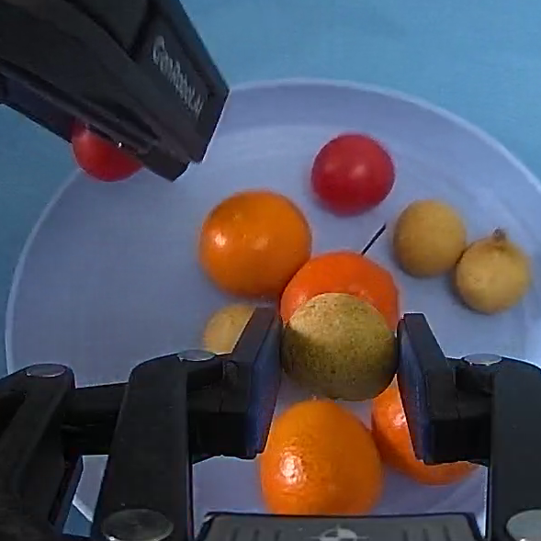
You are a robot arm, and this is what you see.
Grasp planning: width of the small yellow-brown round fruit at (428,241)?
Just about 2.6 centimeters.

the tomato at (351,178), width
3.1 centimeters

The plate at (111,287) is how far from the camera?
I'd estimate 23.2 centimeters.

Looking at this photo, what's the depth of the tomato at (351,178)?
25.2 centimeters, roughly.

